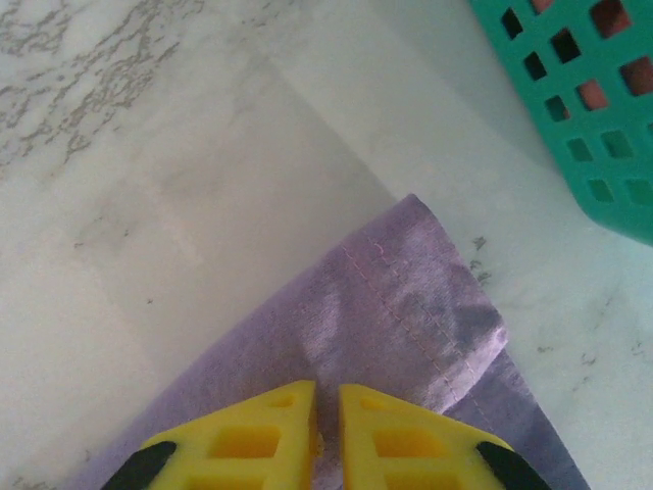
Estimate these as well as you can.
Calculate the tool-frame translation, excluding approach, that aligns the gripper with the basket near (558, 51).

4.5 cm right, then 7.4 cm up

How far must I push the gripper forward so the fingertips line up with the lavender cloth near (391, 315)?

1.0 cm

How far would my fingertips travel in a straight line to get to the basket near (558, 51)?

8.9 cm

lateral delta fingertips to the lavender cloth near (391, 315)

1.5 cm right

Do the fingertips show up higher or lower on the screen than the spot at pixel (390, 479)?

higher

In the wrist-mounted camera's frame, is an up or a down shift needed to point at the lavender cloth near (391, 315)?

up

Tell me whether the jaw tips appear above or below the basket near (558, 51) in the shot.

below

